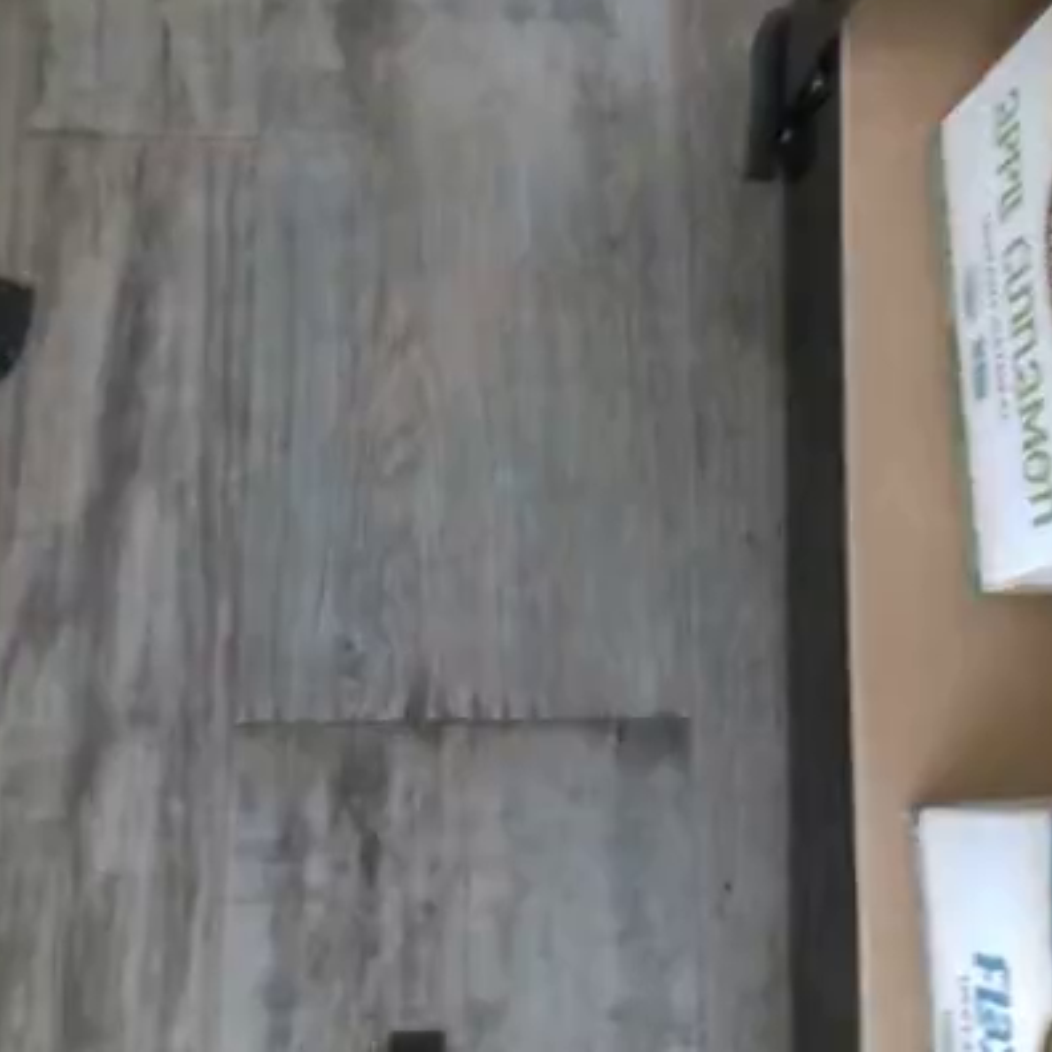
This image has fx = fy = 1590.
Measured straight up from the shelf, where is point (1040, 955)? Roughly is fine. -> 3in.
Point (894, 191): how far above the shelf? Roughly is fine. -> 0in.
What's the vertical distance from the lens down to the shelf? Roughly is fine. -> 15in.
